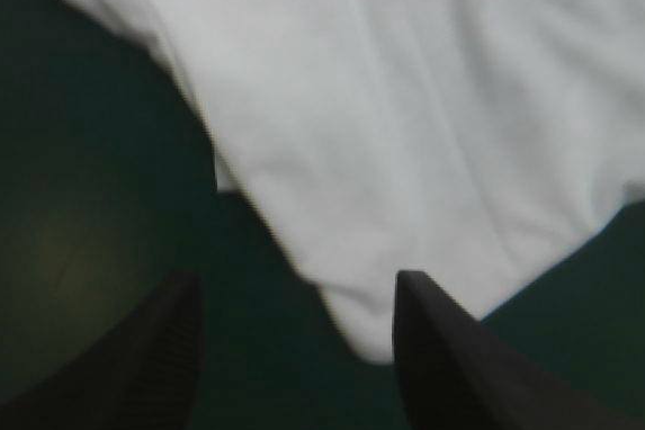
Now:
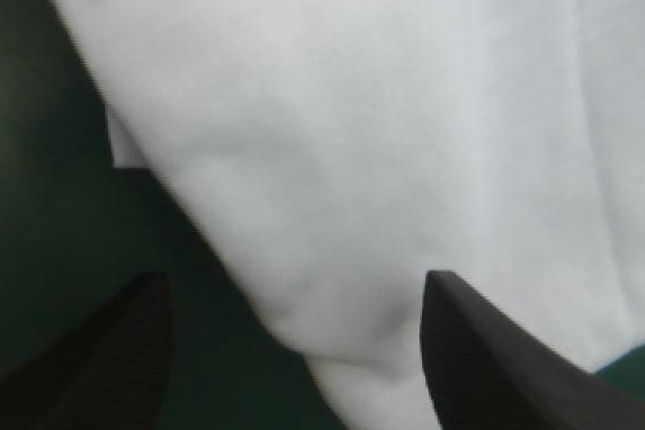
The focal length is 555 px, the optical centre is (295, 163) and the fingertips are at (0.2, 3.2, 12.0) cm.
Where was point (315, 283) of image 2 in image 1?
[320, 241]
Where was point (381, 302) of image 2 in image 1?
[359, 255]
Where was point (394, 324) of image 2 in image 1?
[369, 268]
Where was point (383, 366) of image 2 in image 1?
[366, 299]
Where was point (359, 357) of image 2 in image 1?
[350, 289]
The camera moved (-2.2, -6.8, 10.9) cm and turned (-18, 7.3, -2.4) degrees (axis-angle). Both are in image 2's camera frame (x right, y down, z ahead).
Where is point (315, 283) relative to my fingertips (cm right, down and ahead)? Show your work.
Same point in image 1: (320, 241)
Lens distortion: small
Without the rotation = (320, 241) rotated by (18, -7.3, 2.4) degrees = (249, 64)
Disparity in y = 64 − 283 = -219 px
Pixels from centre = 64 − 163 = -99 px
Depth = (focal length × move down − pixels from centre × move ahead) ÷ disparity = (555 × (-6.8) − (-99) × 10.9) ÷ (-219) = (-3774 − (-1079.1)) ÷ (-219) = -2694.9 ÷ (-219) = 12.3 cm
Right of the camera = (x − centre x) × depth ÷ focal length = (315 − 295) × 12.3 ÷ 555 = 0.4 cm
Down from the camera = (y − centre y) × depth ÷ focal length = (283 − 163) × 12.3 ÷ 555 = 2.7 cm
Offset = (right, down, depth) − fingertips = (0.4, 2.7, 12.3) − (0.2, 3.2, 12.0) = (0.2, -0.5, 0.3) cm
Between the fingers? yes
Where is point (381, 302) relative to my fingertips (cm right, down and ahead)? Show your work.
Same point in image 1: (359, 255)
Lens distortion: small
Without the rotation = (359, 255) rotated by (18, -7.3, 2.4) degrees = (287, 80)
Disparity in y = 80 − 302 = -222 px
Pixels from centre = 80 − 163 = -83 px
Depth = (focal length × move down − pixels from centre × move ahead) ÷ disparity = (555 × (-6.8) − (-83) × 10.9) ÷ (-222) = (-3774 − (-904.7)) ÷ (-222) = -2869.3 ÷ (-222) = 12.9 cm
Right of the camera = (x − centre x) × depth ÷ focal length = (381 − 295) × 12.9 ÷ 555 = 2.0 cm
Down from the camera = (y − centre y) × depth ÷ focal length = (302 − 163) × 12.9 ÷ 555 = 3.2 cm
Offset = (right, down, depth) − fingertips = (2.0, 3.2, 12.9) − (0.2, 3.2, 12.0) = (1.8, 0.0, 0.9) cm
Between the fingers? maybe
